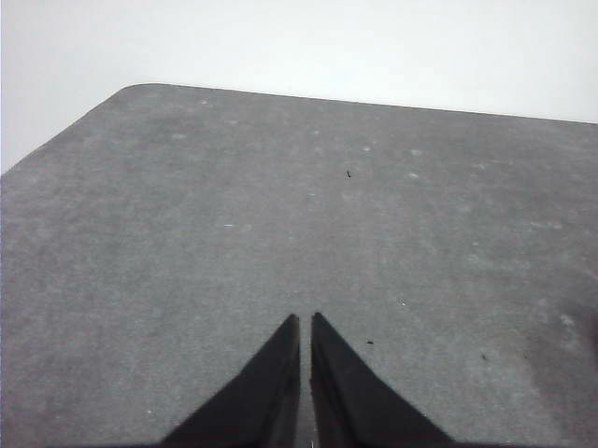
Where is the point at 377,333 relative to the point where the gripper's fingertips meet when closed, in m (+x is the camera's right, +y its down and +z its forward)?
(0.046, 0.043, 0.158)

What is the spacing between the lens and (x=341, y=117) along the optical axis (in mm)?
649

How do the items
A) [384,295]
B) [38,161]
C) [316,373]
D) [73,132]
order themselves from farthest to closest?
[73,132] > [38,161] > [384,295] > [316,373]

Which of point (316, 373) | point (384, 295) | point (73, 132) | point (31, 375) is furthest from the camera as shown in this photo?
point (73, 132)

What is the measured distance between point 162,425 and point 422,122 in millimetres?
572

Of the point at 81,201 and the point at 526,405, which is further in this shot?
the point at 81,201

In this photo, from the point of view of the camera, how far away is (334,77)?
69.9cm

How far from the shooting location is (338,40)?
2.196ft

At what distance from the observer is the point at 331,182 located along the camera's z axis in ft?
1.52

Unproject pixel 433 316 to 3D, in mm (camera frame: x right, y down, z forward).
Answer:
(89, 65, 298)

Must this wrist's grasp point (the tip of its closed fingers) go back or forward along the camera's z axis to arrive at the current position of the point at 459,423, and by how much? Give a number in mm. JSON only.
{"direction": "forward", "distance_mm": 107}

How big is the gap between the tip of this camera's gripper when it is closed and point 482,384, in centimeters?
17.9

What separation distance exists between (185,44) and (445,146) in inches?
16.94

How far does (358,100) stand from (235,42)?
0.22 m

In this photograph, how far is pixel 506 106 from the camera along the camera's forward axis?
0.72 metres

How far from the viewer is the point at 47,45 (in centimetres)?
67.3

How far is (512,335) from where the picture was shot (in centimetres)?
29.0

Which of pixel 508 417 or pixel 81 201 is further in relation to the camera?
pixel 81 201

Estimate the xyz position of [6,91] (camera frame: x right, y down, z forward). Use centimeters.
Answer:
(-50.3, -22.2, 71.1)

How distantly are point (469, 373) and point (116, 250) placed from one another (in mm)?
267

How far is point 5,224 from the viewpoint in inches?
13.73

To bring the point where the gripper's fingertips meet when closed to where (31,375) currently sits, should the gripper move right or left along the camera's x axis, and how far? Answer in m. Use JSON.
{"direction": "left", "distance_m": 0.152}

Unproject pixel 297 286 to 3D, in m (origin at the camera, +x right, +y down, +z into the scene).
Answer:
(-0.006, 0.046, 0.314)

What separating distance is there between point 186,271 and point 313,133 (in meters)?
0.32

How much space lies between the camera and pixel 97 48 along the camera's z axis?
677 mm

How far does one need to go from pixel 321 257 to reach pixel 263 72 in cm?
45.4
